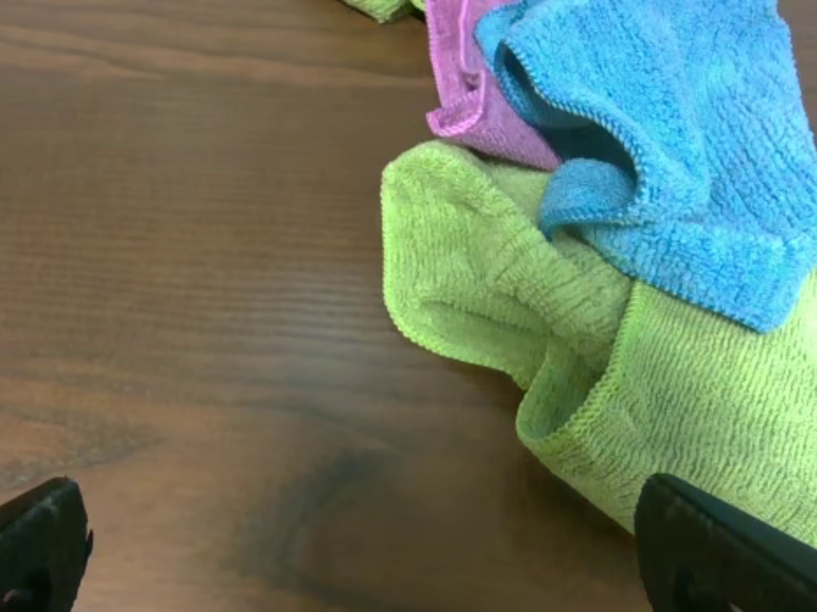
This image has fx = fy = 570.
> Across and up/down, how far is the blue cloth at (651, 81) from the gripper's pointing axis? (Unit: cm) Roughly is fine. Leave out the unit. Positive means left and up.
-10, 6
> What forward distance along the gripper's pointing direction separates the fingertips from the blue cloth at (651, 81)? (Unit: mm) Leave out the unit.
132
